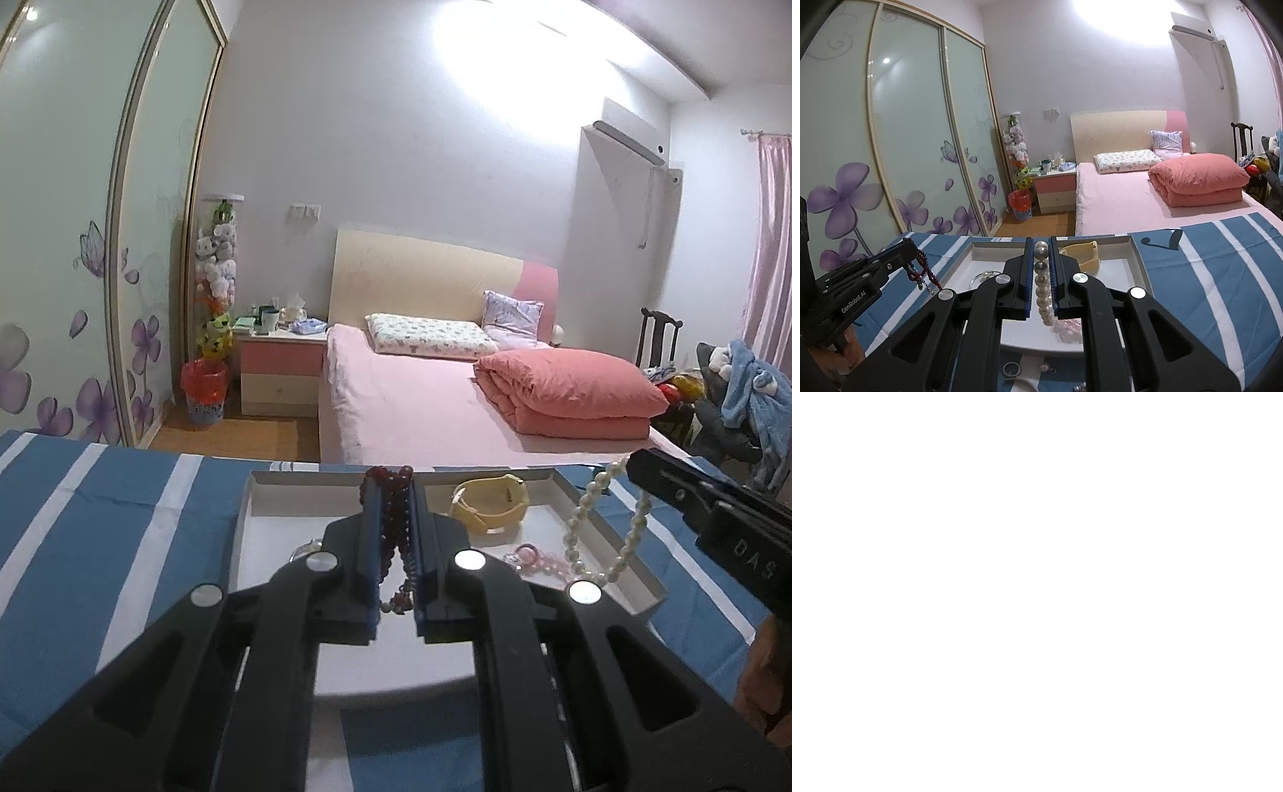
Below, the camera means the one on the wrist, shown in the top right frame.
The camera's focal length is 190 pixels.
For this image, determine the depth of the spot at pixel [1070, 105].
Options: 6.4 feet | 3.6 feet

6.4 feet

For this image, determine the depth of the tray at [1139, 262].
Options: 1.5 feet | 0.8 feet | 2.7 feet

0.8 feet

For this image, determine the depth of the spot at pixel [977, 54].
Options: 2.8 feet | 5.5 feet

5.5 feet

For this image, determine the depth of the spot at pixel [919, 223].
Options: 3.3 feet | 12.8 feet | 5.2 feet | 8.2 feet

3.3 feet

